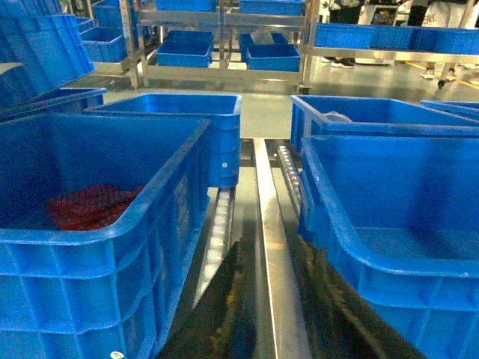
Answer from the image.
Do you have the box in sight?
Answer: yes
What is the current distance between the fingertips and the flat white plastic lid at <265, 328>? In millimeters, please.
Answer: I can't see the flat white plastic lid here.
